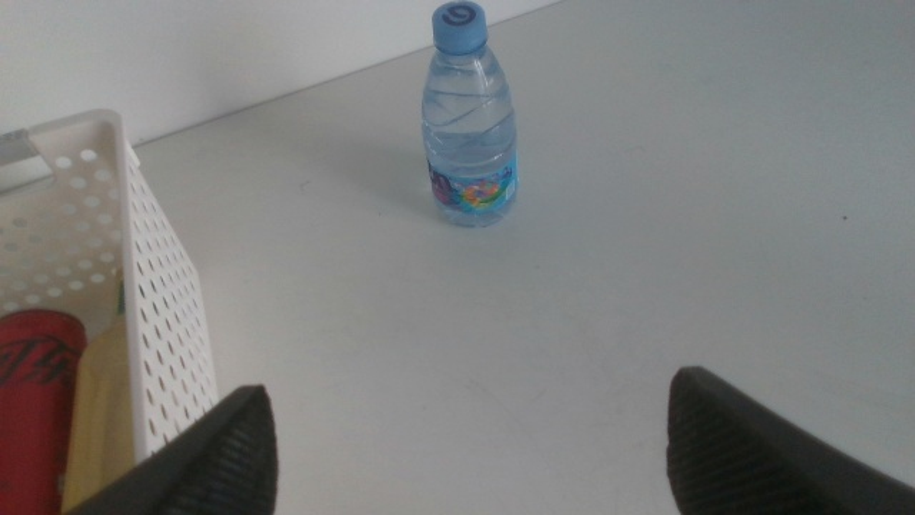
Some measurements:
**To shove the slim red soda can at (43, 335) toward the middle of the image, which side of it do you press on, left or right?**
left

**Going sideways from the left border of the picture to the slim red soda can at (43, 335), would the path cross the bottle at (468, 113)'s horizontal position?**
no

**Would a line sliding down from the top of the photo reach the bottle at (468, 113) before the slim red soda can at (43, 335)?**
yes

